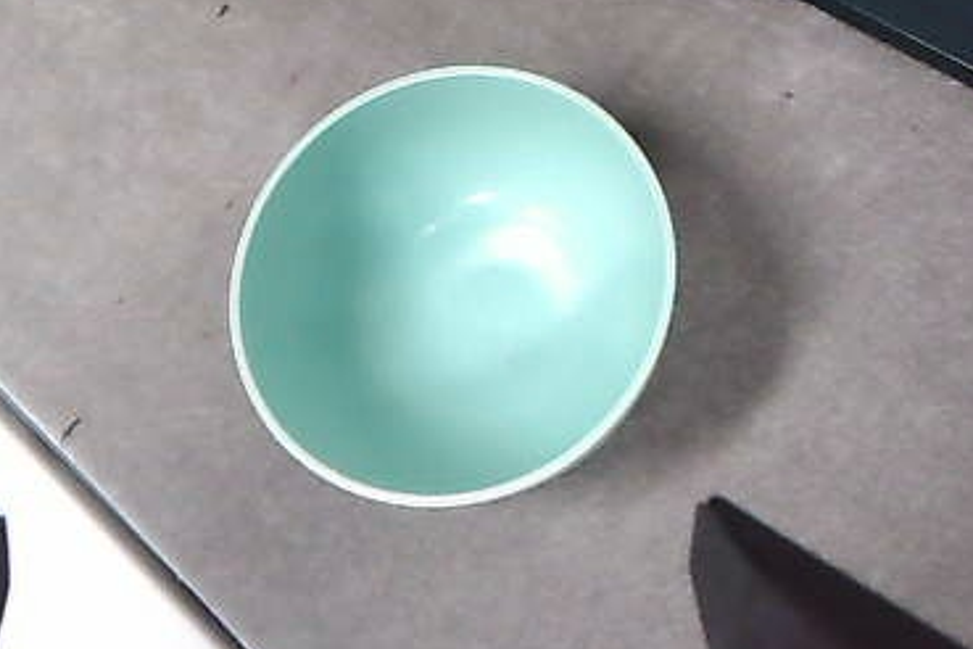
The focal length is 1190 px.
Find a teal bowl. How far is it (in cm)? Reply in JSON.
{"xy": [449, 283], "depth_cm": 36.2}
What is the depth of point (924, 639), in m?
0.091
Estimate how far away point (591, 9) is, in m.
0.379
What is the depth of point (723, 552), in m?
0.113
